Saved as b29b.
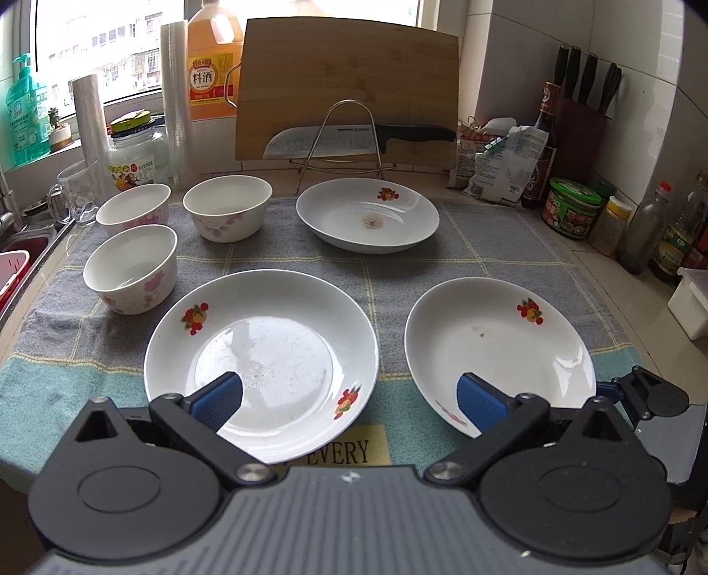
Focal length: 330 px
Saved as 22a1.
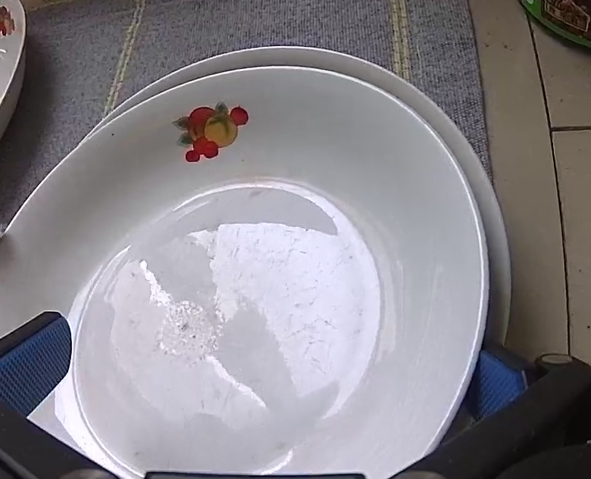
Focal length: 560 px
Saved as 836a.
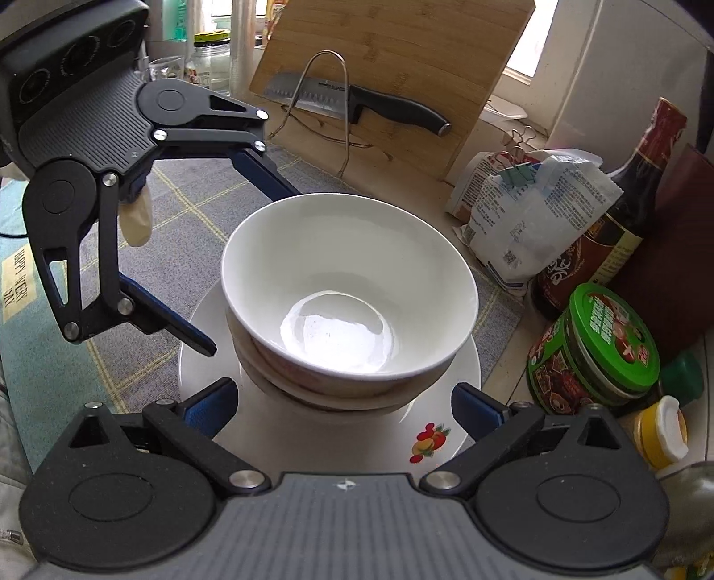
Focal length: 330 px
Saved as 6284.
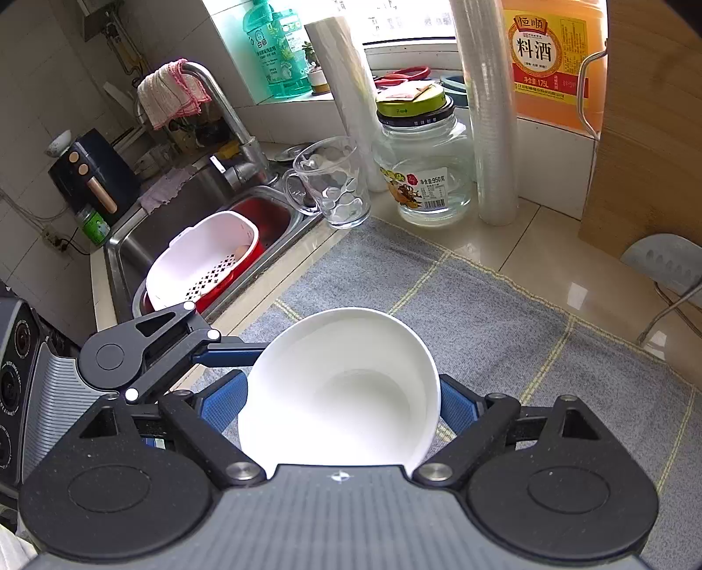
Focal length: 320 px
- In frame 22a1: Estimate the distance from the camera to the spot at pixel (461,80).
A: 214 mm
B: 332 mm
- A
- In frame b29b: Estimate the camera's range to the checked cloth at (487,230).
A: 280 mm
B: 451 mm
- B
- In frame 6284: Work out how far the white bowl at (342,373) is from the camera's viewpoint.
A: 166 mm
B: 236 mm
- A
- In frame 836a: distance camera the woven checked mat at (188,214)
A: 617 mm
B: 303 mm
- B
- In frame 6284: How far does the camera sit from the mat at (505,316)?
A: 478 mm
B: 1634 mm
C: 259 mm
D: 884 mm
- C
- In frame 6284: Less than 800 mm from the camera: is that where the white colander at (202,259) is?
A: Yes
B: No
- A
